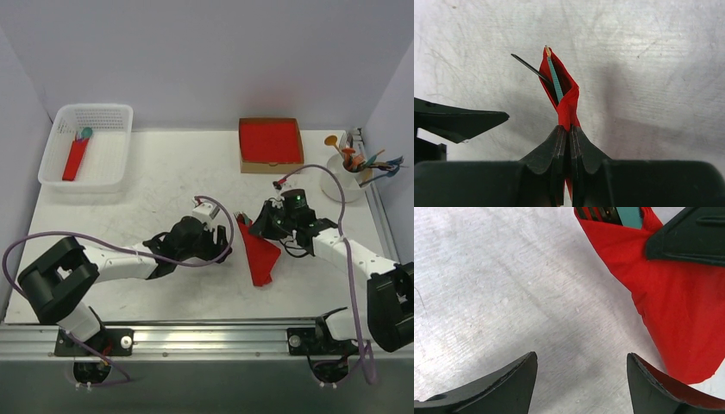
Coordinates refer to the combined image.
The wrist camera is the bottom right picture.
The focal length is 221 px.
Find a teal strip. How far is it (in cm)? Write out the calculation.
Position in the image: (628, 209)
Edge pixels: (618, 214), (639, 208)
Apparent span = √((639 − 618)² + (214 − 208)²) = 22 px
Physical span ≈ 1.4 cm
Distance = focal length × physical span ÷ apparent span = 221 × 1.4 ÷ 22 = 14.1 cm
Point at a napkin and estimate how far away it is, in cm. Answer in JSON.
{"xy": [692, 318], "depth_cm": 18.2}
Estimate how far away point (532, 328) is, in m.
0.194
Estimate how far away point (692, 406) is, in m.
0.059
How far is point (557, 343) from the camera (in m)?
0.202
